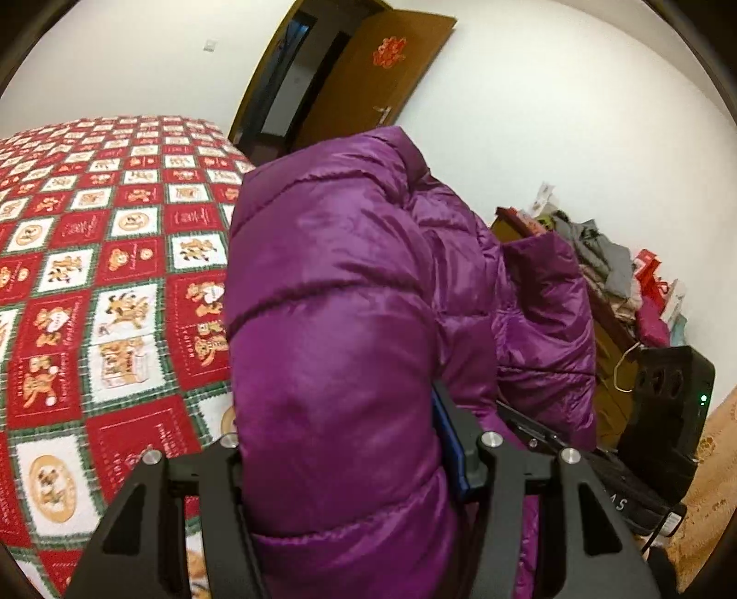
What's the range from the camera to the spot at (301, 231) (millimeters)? about 95 mm
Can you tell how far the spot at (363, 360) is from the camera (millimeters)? about 78 mm
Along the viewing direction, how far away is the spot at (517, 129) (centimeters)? about 130.5 cm
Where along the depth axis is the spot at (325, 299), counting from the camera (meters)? about 0.083 m
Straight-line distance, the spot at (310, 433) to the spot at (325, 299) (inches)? about 1.5 in
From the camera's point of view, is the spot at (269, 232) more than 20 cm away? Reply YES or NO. NO
